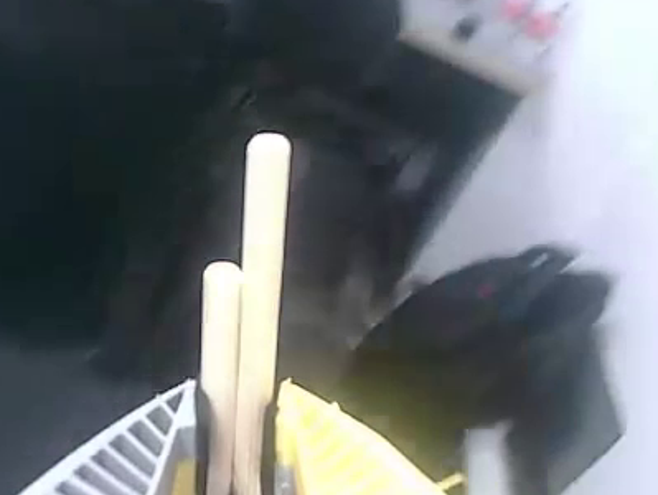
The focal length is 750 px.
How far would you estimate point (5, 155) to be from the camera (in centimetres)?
66.9

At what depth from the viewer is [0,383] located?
47.5cm

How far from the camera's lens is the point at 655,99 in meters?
1.028

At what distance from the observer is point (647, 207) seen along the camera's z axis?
3.276 ft

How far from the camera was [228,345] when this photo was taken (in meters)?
0.131

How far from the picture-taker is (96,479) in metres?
0.094

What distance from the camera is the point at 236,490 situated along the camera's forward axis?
5.40 inches
